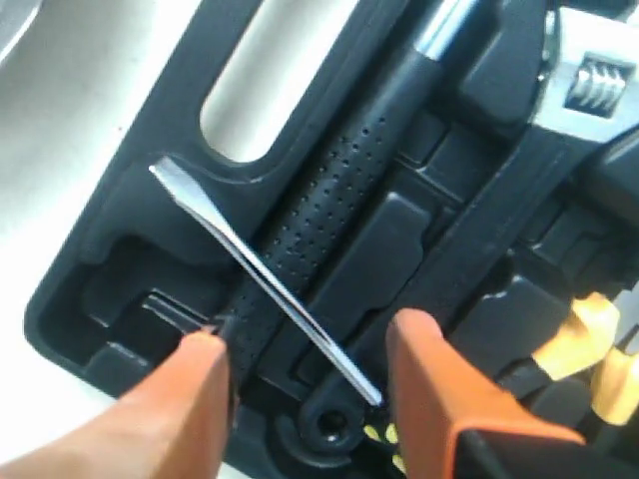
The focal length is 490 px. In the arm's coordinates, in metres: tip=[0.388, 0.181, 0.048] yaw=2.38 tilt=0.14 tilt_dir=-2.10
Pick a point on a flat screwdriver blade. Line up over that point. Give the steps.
Flat screwdriver blade: pixel (251, 261)
Where the gripper would land: (318, 302)
Gap right in the image ≈ -0.019 m
Gap up in the image ≈ 0.015 m
Image right, in the arm's axes = (cos(yaw), sin(yaw)) = (cos(2.38), sin(2.38)) = (-0.724, 0.690)
Image up, in the arm's axes = (-sin(yaw), cos(yaw)) = (-0.690, -0.724)
Move = gap right × image right + gap up × image up = -0.019 × (-0.724, 0.690) + 0.015 × (-0.690, -0.724) = (0.003, -0.024) m
New position = tip + move = (0.388, 0.181) + (0.003, -0.024) = (0.391, 0.157) m
Length of the move = √(0.003² + (-0.024)²) = 0.024 m
Lined up before moving (within 0.02 m)? 0.024 ≥ 0.02, so no
